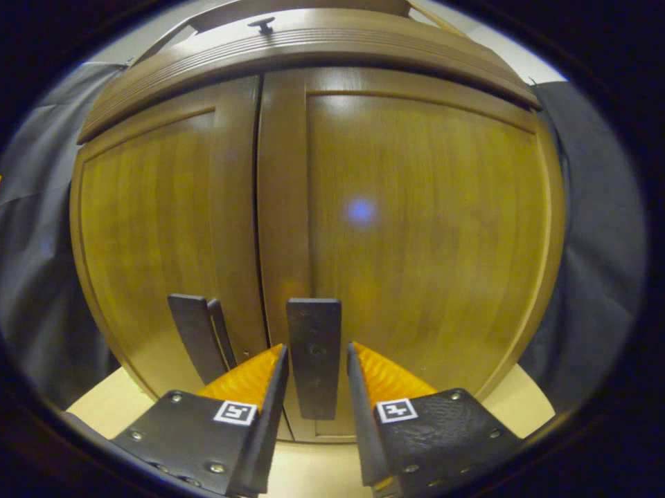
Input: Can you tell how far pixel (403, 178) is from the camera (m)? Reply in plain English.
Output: From the viewpoint of this photo, pixel (403, 178) is 0.138 meters away.
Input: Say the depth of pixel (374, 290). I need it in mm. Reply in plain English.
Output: Pixel (374, 290) has a depth from the camera of 159 millimeters.
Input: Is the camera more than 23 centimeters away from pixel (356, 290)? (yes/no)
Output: No
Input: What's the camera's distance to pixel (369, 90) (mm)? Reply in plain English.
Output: From where the picture was taken, pixel (369, 90) is about 123 millimeters away.
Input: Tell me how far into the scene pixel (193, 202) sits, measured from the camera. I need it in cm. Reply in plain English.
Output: Pixel (193, 202) sits 14.0 centimeters from the camera.
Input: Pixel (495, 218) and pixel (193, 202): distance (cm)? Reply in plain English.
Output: Going straight from pixel (495, 218) to pixel (193, 202) covers 23.7 centimeters.
